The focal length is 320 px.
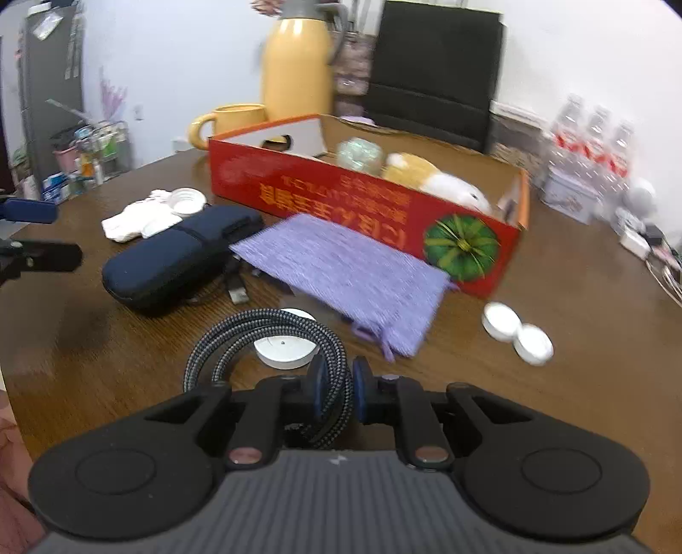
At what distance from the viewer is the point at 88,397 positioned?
0.460ft

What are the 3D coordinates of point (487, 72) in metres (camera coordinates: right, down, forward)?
(0.261, -0.377, 0.426)

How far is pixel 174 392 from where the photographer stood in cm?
15.7

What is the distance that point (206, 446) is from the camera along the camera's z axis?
62 mm

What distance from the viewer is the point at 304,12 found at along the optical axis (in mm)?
411

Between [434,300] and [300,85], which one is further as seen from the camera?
[300,85]

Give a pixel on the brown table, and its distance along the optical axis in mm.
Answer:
(576, 384), 180 mm

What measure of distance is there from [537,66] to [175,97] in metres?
1.294

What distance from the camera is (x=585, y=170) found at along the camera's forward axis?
458 mm

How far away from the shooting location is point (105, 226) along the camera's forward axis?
0.269 m

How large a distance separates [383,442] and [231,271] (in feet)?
0.528

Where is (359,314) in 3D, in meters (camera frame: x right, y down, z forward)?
(0.011, 0.018, 0.192)

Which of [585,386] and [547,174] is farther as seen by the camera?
[547,174]

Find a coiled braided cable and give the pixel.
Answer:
[264,315]

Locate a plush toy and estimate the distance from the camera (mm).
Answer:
[426, 175], 303 mm

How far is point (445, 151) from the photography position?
39.8cm

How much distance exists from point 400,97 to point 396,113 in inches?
1.38

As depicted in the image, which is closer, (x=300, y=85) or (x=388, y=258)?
(x=388, y=258)

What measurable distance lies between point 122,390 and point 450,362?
20.7 cm

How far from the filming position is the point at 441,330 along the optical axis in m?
0.215

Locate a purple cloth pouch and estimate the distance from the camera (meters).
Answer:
(345, 264), 0.228 meters
